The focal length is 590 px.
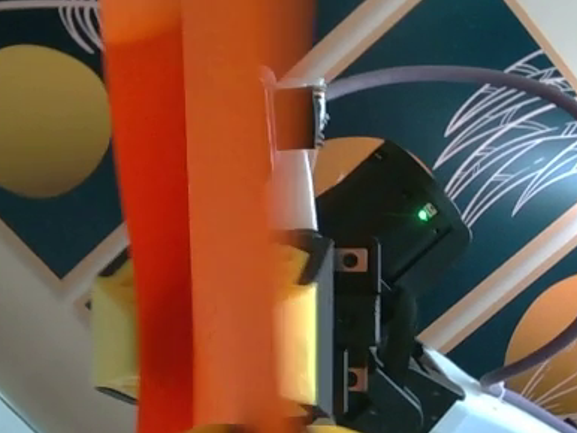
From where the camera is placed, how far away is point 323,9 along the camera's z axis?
0.680 metres

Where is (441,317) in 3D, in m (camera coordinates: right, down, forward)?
(0.196, 0.130, 0.764)

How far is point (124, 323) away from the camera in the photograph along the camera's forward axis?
0.156m

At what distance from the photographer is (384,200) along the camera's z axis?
0.289 metres

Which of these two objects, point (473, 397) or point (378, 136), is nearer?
point (473, 397)

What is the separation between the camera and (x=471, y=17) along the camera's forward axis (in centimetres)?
70.6

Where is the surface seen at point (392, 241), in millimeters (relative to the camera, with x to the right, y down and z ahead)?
(50, 12, 291)

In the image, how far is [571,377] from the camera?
815 mm

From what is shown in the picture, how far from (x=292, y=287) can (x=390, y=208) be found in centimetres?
13.3

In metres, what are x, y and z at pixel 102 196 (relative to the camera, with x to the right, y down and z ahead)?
(-0.227, -0.025, 0.711)

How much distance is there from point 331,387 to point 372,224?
4.39 inches

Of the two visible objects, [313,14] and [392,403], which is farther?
[313,14]

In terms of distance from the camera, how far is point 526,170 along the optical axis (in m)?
0.742

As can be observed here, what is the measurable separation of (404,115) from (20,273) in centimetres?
50.4

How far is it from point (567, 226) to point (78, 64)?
2.078ft

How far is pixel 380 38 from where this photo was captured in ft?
2.279

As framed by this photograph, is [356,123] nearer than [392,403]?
No

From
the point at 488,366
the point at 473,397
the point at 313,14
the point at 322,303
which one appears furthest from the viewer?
the point at 488,366

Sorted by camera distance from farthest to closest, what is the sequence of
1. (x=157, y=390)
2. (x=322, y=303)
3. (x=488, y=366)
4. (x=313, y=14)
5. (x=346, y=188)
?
(x=488, y=366) → (x=313, y=14) → (x=346, y=188) → (x=322, y=303) → (x=157, y=390)

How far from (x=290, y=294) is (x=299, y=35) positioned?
0.566m

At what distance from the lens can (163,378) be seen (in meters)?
0.149

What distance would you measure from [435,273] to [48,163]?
54.1cm

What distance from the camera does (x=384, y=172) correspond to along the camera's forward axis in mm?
292
